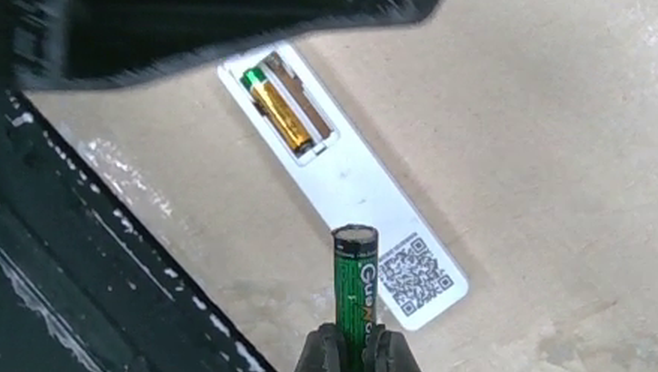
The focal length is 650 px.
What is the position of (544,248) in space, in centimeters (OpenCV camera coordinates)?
(9.8, 2.8, 28.9)

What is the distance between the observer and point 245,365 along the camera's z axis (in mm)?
315

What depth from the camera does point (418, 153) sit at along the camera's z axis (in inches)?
11.89

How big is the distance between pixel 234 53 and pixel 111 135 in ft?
0.782

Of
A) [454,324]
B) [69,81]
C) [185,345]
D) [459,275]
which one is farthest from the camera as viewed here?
[185,345]

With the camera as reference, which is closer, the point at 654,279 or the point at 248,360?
the point at 654,279

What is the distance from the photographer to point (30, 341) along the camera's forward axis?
333mm

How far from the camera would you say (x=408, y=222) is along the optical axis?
11.10 inches

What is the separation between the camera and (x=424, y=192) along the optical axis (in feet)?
0.988

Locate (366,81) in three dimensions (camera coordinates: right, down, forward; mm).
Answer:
(18, -49, 308)

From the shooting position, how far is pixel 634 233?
11.07 inches

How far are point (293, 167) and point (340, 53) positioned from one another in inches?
2.39

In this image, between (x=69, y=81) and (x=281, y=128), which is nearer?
(x=69, y=81)

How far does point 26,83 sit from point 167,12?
0.077 feet

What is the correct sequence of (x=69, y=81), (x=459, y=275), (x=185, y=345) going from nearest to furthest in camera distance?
(x=69, y=81) < (x=459, y=275) < (x=185, y=345)

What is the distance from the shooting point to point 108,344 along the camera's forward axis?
12.93 inches

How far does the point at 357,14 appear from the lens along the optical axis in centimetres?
12.3

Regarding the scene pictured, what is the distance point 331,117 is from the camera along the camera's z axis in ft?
0.952

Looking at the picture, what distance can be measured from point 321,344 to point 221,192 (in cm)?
20.9

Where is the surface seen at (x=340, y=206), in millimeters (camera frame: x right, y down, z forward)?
(6, 9, 288)

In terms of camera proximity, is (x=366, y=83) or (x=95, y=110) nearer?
(x=366, y=83)

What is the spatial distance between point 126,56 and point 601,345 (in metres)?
0.254
